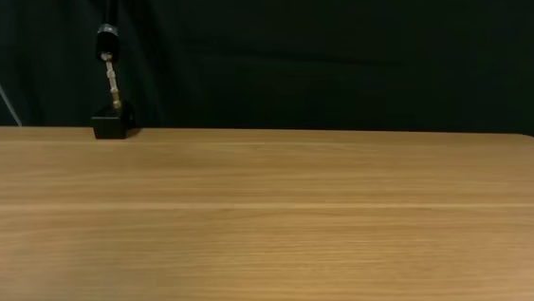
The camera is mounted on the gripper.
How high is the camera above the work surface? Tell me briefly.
The lens's height over the work surface is 23.0 cm.
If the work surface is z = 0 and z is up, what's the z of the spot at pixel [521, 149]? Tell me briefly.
Relative to the work surface, the height of the spot at pixel [521, 149] is 0.0 cm.
